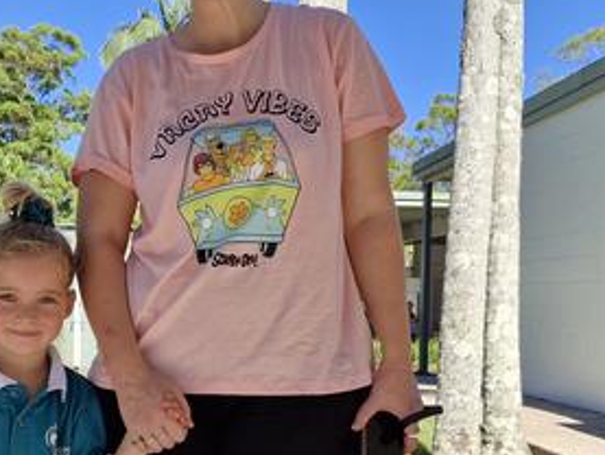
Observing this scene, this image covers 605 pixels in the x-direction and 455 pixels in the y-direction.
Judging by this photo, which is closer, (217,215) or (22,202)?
(217,215)

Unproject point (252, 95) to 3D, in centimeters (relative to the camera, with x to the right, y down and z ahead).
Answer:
(-9, -23, 183)

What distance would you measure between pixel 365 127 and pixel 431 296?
724 inches

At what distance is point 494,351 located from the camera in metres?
8.15

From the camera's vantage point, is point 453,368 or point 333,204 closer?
point 333,204

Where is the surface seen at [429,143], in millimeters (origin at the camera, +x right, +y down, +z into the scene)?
(5495, -3716, 46432)

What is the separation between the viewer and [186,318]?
177 cm

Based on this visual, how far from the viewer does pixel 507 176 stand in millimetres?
8301

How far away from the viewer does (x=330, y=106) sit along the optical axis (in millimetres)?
1825

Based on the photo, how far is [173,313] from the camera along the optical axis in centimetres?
177

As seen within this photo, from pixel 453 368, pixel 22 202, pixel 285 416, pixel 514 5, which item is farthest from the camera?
pixel 514 5

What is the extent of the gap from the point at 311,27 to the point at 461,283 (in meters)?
4.14

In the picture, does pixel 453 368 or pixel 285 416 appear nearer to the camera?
pixel 285 416

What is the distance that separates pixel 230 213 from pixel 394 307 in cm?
33

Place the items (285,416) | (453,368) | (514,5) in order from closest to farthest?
(285,416), (453,368), (514,5)

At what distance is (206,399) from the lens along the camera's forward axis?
1780 millimetres

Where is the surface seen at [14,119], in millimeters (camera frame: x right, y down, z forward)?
(-10632, -3992, 37125)

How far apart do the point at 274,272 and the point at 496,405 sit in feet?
21.6

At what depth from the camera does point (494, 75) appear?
6.16 meters

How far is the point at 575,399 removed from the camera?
13378 mm

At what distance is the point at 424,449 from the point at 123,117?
8313 millimetres

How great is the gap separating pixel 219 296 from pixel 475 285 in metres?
4.24

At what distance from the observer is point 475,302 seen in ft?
19.1
